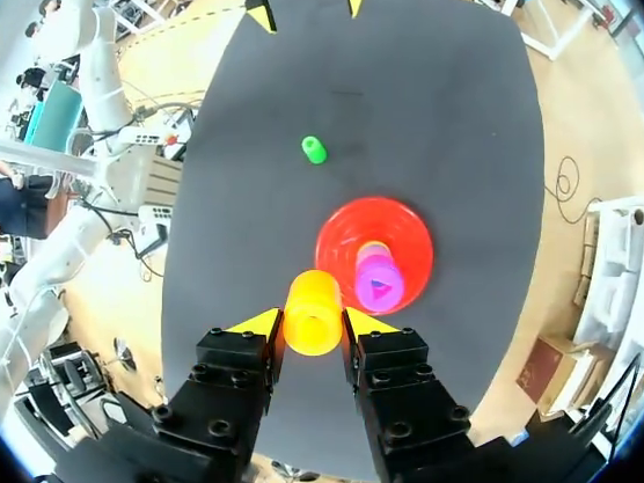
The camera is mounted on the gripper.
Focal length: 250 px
the surface at (x=117, y=204) camera range: 18 inches.
the surface at (x=409, y=278) depth: 13 inches.
camera proximity the orange cylinder at pixel (x=312, y=312) vs the surface at (x=344, y=14): The orange cylinder at pixel (x=312, y=312).
estimated depth of the surface at (x=278, y=39): 15 inches.
the surface at (x=378, y=19) range from camera: 13 inches.
sensor-to-surface at (x=214, y=343) distance: 4 inches.
depth to the surface at (x=290, y=249): 15 inches.
Distance (the orange cylinder at pixel (x=312, y=312), the surface at (x=117, y=204)): 24 inches.
